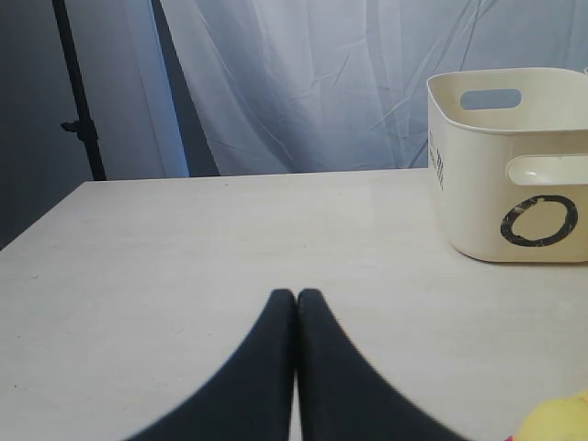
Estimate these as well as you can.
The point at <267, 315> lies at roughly 9.9 cm from the camera.
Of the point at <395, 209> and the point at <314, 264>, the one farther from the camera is the point at <395, 209>.
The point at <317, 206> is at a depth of 60.3 cm.
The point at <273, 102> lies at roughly 85.3 cm from the camera.
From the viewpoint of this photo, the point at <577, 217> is 40.9 cm away.
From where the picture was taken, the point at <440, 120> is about 44.8 cm away.
